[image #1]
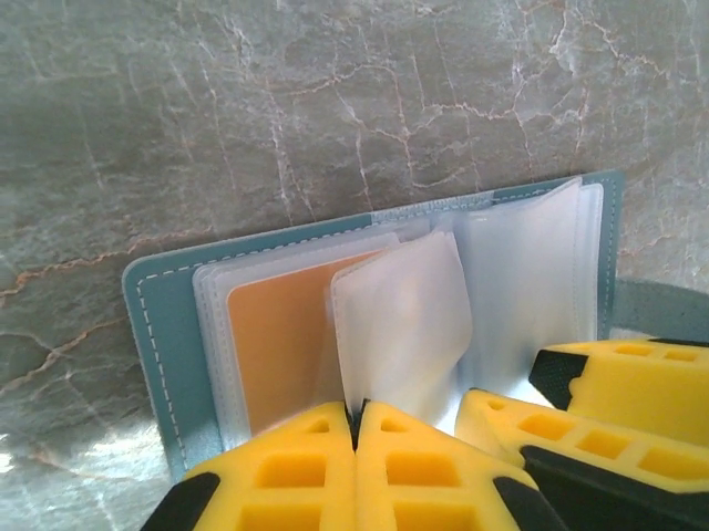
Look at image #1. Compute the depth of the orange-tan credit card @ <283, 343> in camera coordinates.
The orange-tan credit card @ <283, 343> is at a depth of 4.1 in.
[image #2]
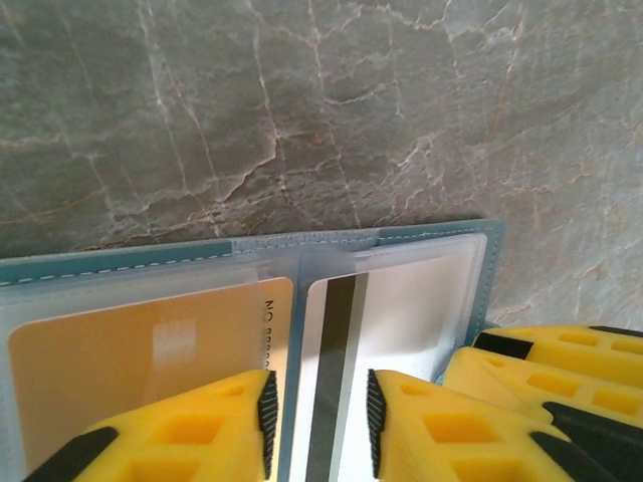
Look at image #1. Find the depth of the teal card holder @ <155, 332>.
The range from the camera to the teal card holder @ <155, 332> is 3.6 in.
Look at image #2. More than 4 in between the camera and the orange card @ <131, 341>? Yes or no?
no
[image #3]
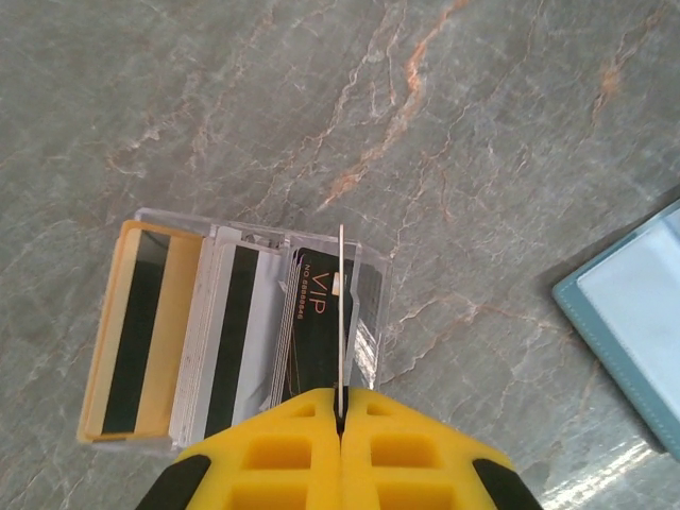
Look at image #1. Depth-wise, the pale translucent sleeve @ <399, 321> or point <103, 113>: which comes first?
Looking at the pale translucent sleeve @ <399, 321> and point <103, 113>, the camera sits closer to point <103, 113>.
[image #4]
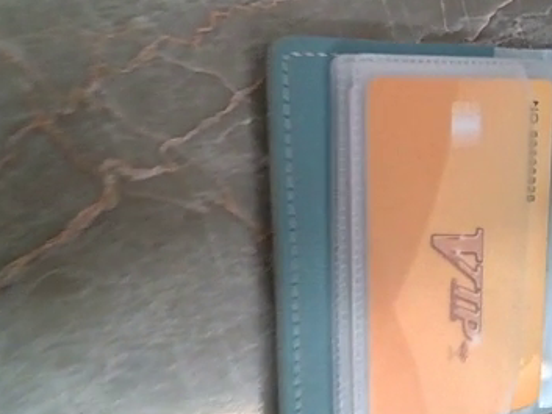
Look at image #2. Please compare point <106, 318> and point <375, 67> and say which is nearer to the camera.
Comparing point <106, 318> and point <375, 67>, the smaller distance from the camera belongs to point <106, 318>.
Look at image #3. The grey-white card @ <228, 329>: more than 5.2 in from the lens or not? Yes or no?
yes
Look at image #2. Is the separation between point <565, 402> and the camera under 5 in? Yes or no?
yes
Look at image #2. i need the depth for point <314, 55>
Point <314, 55> is at a depth of 3.5 in.
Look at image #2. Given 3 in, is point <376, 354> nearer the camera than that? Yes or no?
no
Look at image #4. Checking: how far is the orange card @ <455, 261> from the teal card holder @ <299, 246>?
The teal card holder @ <299, 246> lies at a distance from the orange card @ <455, 261> of about 1.5 in.
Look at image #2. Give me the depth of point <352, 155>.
From the lens, point <352, 155> is about 4.0 in away.
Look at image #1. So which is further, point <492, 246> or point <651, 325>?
Of the two, point <492, 246> and point <651, 325>, the farther is point <651, 325>.
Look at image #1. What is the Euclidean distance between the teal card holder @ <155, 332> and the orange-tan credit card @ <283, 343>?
The distance from the teal card holder @ <155, 332> to the orange-tan credit card @ <283, 343> is 1.1 in.
